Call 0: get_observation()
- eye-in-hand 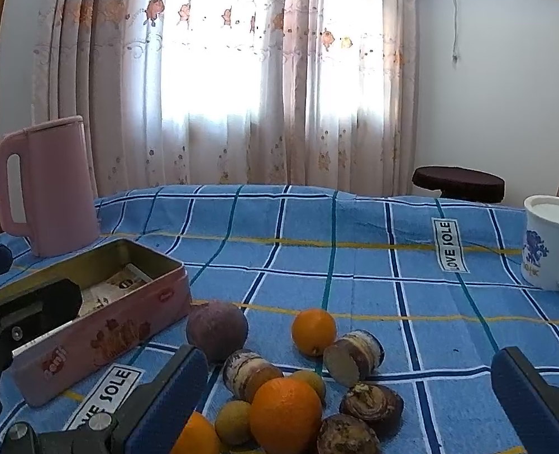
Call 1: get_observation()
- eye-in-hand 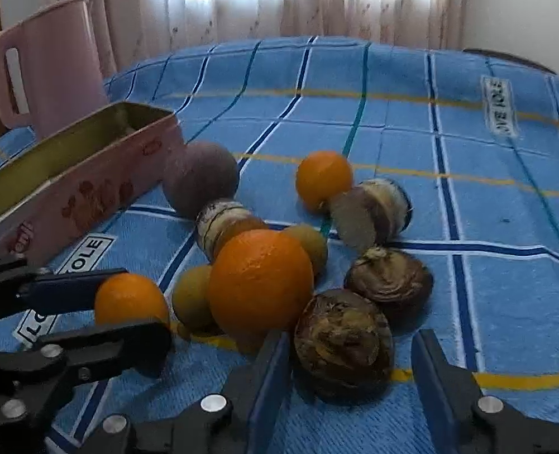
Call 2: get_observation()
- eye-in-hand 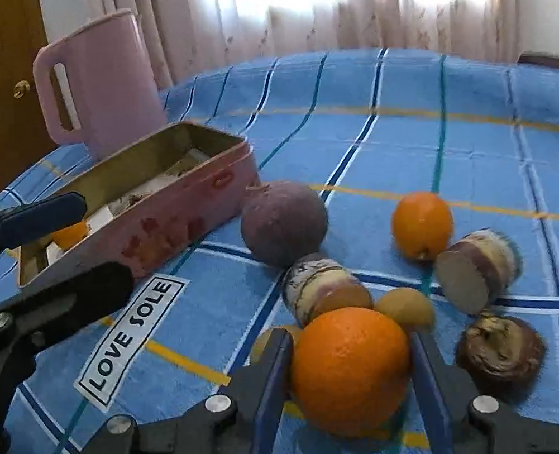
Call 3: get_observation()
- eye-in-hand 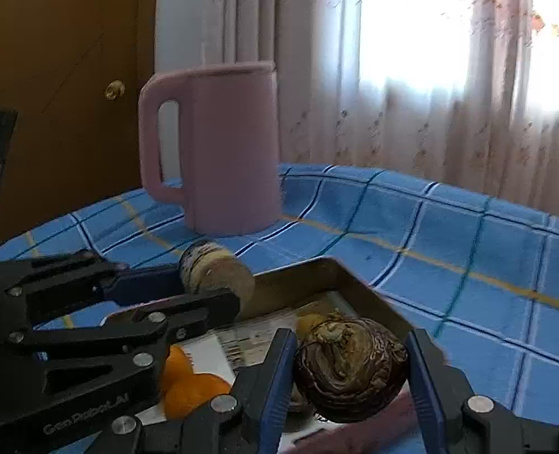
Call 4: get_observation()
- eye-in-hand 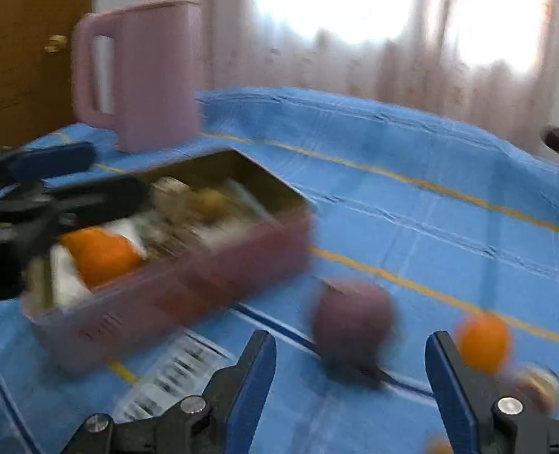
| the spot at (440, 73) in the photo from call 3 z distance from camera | 1091 mm. |
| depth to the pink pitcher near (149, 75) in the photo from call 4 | 406 mm. |
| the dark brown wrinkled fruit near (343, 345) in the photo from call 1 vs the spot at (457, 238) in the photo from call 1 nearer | The dark brown wrinkled fruit near (343, 345) in the photo from call 1. |
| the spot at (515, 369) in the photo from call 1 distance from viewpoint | 105 mm. |
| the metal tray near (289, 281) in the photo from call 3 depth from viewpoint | 284 mm. |
